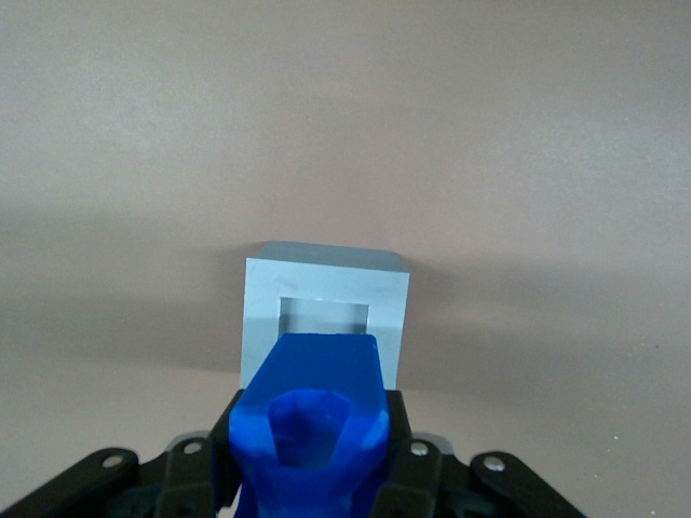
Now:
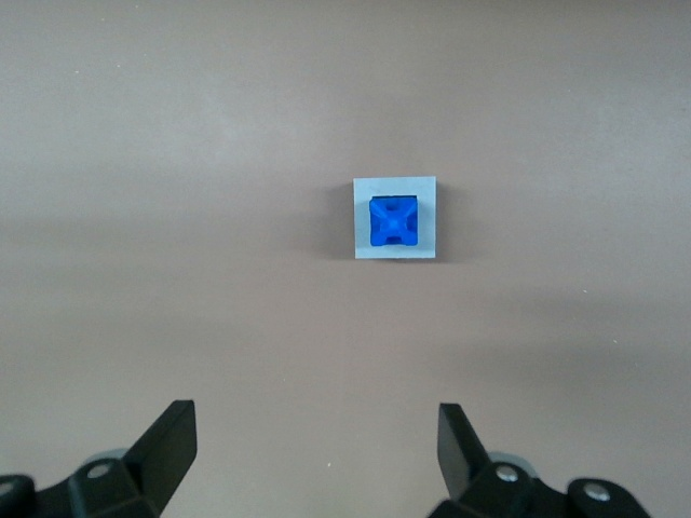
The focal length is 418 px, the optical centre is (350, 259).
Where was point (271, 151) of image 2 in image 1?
[103, 178]
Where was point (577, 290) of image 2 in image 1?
[608, 439]
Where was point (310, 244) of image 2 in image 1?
[173, 347]
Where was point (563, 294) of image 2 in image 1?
[587, 443]
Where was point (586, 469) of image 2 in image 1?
out of view
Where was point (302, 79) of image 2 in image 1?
[166, 47]
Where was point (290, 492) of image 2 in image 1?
out of view
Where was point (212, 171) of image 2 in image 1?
out of view
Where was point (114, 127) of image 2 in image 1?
out of view
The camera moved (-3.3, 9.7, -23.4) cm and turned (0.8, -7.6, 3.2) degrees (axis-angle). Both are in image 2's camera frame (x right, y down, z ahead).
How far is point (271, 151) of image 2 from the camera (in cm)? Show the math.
Same point in image 1: (103, 178)
Lens distortion: small
With the camera's turn undone = (103, 178) rotated by (-0.8, 7.6, -3.2) degrees = (170, 201)
Disparity in x = 170 - 271 = -101 px
Pixels from centre = 170 - 350 = -180 px
Depth = (focal length × move right - pixels from centre × move ahead) / disparity = (418 × (-3.3) - (-180) × (-23.4)) / (-101) = (-1379.4 - 4212) / (-101) = -5591.4 / (-101) = 55.4 cm
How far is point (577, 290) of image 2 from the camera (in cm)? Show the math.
Same point in image 1: (608, 439)
Lens distortion: small
With the camera's turn undone = (608, 439) rotated by (-0.8, 7.6, -3.2) degrees = (705, 447)
Disparity in y = 447 - 290 = 157 px
Pixels from centre = 447 - 259 = 188 px
Depth = (focal length × move down - pixels from centre × move ahead) / disparity = (418 × 9.7 - 188 × (-23.4)) / 157 = (4054.6 - (-4399.2)) / 157 = 8453.8 / 157 = 53.8 cm
